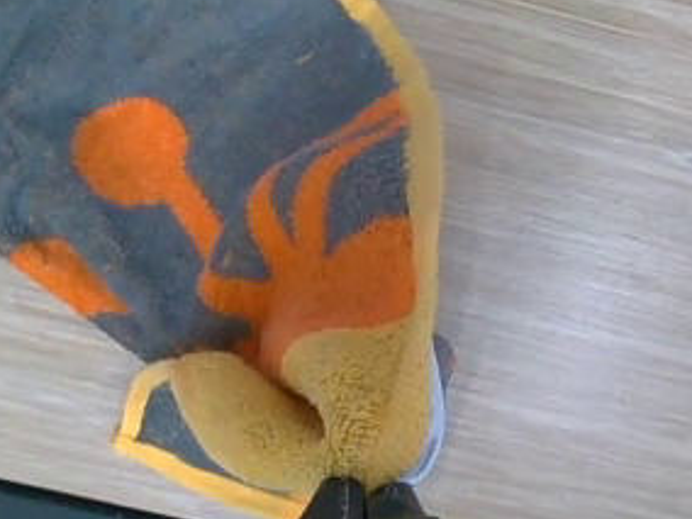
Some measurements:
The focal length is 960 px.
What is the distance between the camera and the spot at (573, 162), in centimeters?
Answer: Roughly 34.0 centimeters from the viewpoint.
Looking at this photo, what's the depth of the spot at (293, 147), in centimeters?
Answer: Depth: 32.9 centimeters.
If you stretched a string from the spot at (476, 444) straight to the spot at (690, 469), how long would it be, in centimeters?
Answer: I'd say 8.3 centimeters.
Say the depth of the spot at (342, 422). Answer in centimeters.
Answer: 14.6 centimeters, roughly.
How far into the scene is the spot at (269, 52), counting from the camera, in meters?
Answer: Estimated at 0.333 meters.
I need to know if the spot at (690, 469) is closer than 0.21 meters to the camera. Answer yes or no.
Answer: No.
